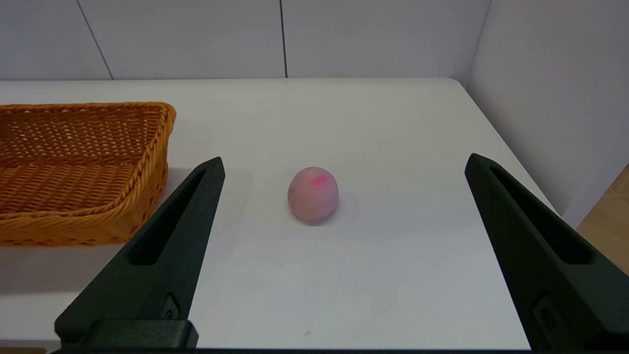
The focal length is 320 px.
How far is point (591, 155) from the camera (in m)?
0.35
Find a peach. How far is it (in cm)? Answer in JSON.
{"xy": [313, 193], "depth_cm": 32.6}
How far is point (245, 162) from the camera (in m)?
0.45
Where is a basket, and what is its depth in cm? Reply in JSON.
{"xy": [83, 172], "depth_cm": 42.7}
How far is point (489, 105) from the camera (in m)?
0.58
